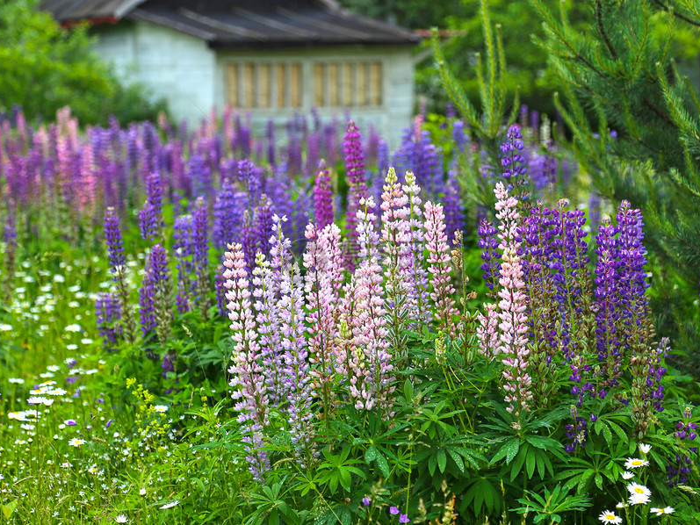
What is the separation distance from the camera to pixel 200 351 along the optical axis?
4780 mm

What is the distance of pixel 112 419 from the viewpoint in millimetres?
4935

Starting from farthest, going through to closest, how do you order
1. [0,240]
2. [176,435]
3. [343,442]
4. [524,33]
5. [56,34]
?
[524,33] → [56,34] → [0,240] → [176,435] → [343,442]

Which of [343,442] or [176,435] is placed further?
[176,435]

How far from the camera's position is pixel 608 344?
366cm

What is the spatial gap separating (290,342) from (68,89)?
1689cm

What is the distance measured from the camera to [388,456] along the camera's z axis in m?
3.30

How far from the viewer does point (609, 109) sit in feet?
17.3

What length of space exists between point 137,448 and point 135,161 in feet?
21.5

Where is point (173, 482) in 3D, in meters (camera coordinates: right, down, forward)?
(-0.85, 1.06, 4.03)

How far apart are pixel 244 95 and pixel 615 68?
1778 centimetres

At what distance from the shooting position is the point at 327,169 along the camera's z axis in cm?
541

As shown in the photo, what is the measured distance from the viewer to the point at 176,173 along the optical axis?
9.77 meters

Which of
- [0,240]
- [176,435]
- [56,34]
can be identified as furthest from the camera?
[56,34]

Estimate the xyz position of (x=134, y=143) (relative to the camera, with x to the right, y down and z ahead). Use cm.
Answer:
(-261, -144, 1019)

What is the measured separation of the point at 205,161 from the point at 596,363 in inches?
287

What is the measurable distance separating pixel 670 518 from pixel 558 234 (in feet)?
4.30

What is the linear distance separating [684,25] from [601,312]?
7.29ft

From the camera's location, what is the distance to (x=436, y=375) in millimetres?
3614

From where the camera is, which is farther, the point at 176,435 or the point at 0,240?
the point at 0,240

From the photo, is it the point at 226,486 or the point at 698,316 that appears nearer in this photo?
the point at 226,486

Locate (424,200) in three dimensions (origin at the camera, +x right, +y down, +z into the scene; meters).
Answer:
(0.58, -0.48, 6.46)

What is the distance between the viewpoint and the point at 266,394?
3869mm
